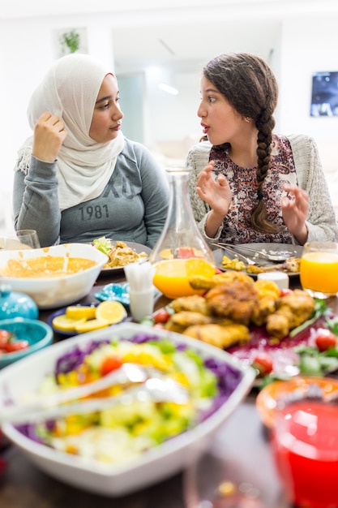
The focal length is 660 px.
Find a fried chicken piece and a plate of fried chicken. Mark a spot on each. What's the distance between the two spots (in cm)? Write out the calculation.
Fried chicken piece: at (219, 334), depth ≈ 105.9 cm
Plate of fried chicken: at (245, 317), depth ≈ 109.6 cm
Difference across the image ≈ 5.2 cm
Depth difference = 109.6 - 105.9 = 3.7 cm
Distance = √(difference across the image² + depth difference²) = √(5.2² + 3.7²) = 6.4 cm
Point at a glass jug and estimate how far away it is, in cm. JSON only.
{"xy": [180, 243], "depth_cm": 132.0}
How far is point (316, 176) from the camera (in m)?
1.910
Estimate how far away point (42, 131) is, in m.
1.777
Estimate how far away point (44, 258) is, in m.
1.415
